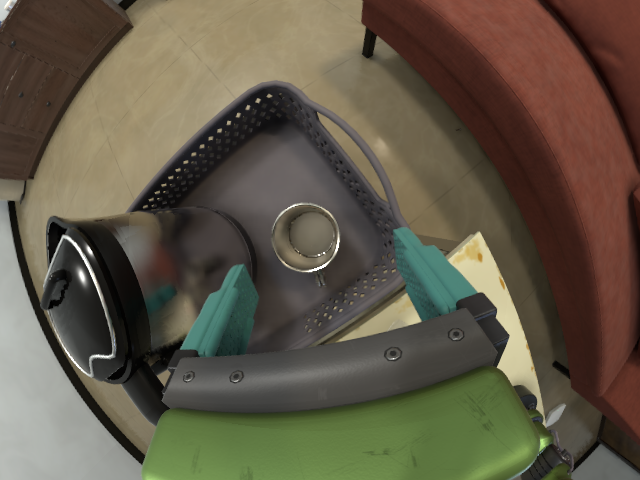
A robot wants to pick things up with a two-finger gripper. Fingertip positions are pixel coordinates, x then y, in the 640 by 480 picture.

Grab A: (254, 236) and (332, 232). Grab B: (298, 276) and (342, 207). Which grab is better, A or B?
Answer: B

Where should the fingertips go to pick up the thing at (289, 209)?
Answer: [[294, 202], [330, 265]]

